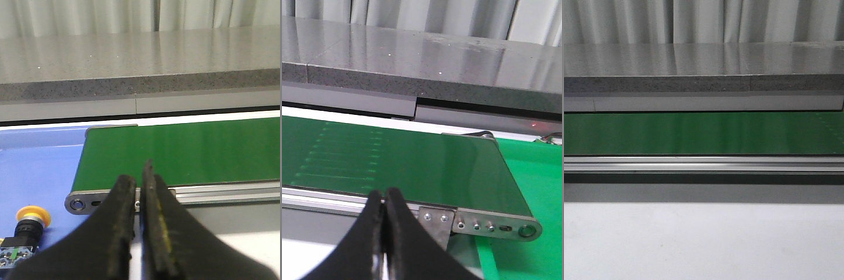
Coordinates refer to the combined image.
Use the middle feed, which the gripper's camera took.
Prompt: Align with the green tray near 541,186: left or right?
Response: right

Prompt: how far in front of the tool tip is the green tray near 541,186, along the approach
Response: approx. 11.1 inches

